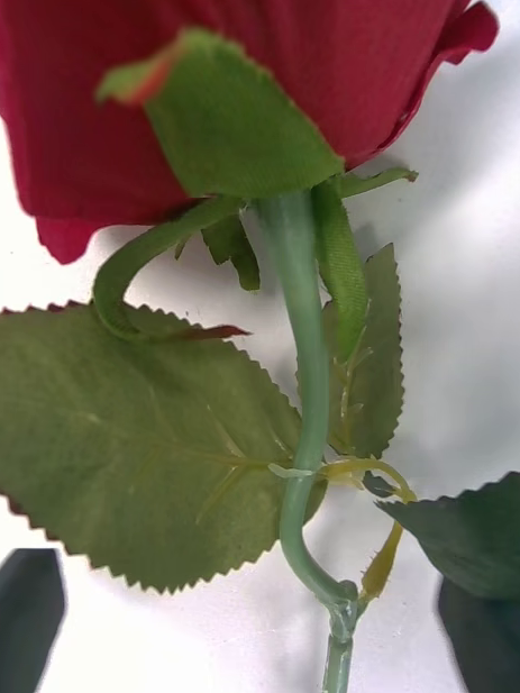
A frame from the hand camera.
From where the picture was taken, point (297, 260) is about 0.071 metres away.
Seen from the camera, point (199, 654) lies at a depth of 0.124 metres.
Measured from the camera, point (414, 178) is 0.099 metres away.
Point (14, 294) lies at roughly 0.104 metres from the camera.
